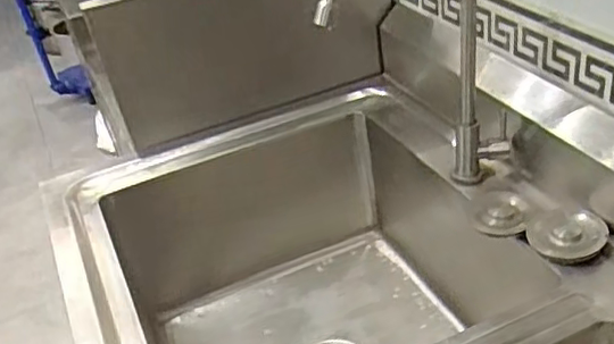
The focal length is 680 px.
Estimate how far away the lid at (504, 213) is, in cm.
79.9
